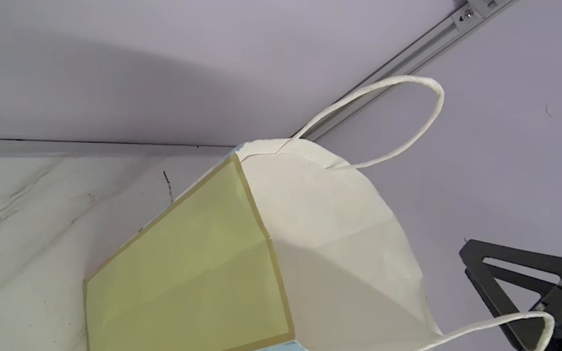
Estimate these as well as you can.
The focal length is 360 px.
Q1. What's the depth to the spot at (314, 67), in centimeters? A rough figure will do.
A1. 56

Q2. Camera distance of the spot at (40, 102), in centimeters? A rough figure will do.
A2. 37

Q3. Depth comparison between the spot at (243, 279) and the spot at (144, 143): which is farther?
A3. spot at (144, 143)

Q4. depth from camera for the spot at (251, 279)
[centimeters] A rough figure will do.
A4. 21

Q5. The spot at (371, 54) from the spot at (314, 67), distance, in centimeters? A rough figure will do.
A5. 10

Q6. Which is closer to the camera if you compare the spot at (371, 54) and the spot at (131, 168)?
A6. spot at (131, 168)

